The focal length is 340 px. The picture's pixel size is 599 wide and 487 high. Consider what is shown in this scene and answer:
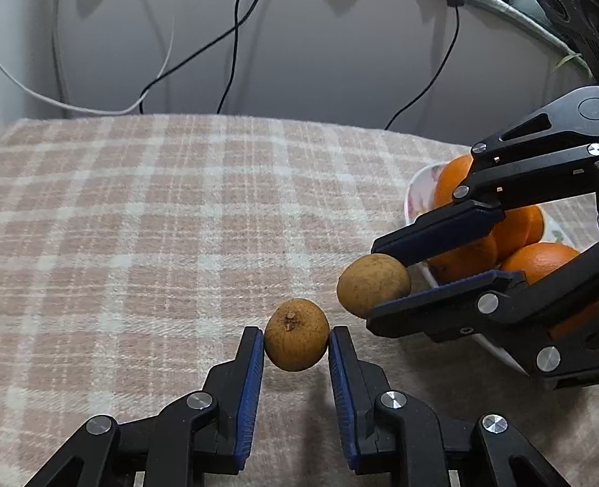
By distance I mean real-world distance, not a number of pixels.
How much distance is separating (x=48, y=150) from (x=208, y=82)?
0.24 m

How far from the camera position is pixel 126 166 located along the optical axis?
8.30 inches

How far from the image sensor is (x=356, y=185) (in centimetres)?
24.6

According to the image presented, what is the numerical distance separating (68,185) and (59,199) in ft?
0.04

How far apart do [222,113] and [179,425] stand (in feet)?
1.43

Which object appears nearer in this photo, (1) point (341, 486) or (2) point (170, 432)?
(2) point (170, 432)

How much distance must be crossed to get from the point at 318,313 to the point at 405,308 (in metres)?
0.03

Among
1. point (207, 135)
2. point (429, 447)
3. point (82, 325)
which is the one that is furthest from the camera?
point (207, 135)

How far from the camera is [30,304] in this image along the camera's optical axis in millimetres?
131

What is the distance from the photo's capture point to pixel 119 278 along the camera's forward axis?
0.15 metres

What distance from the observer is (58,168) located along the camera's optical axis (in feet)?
0.64

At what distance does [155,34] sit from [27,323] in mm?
357

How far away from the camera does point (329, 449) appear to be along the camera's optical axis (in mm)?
123

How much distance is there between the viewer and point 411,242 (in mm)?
135

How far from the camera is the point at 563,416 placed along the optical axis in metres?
0.14

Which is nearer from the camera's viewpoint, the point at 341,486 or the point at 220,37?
the point at 341,486

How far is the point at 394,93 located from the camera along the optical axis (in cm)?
44.9

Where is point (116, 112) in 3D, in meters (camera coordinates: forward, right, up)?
(0.385, -0.249, 0.180)

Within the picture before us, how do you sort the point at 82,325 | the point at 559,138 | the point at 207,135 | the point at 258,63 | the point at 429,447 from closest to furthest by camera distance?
the point at 429,447 < the point at 559,138 < the point at 82,325 < the point at 207,135 < the point at 258,63

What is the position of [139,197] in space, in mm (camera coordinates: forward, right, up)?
(194, -101, 29)

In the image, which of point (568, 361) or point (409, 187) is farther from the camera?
point (409, 187)

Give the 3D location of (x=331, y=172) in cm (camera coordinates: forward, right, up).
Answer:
(25.0, 2.5, 5.4)

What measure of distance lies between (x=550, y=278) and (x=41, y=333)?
207 mm
